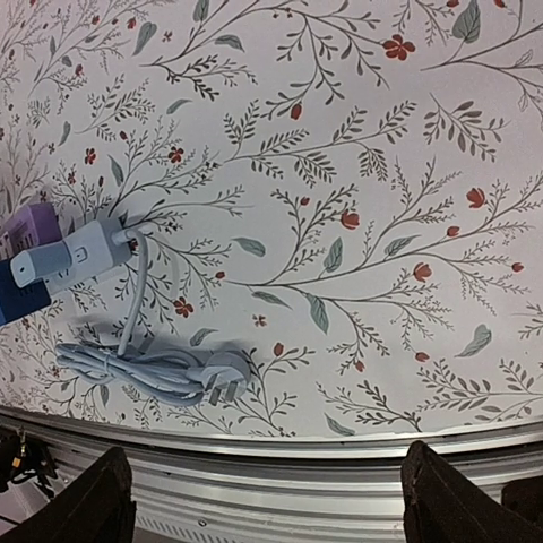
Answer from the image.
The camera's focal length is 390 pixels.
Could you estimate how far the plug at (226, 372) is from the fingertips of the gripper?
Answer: 19.0 cm.
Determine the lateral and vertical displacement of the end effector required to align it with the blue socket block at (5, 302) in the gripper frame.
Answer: Left 24.2 cm, down 7.1 cm.
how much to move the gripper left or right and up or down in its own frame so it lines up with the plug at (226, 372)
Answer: Left 2.6 cm, down 10.0 cm.
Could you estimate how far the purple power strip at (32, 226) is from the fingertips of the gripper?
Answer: 35.5 cm.
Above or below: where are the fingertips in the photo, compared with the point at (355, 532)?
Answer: Above.
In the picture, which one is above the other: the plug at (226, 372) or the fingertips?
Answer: The plug at (226, 372).
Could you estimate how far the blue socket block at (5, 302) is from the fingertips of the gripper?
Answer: 32.5 cm.
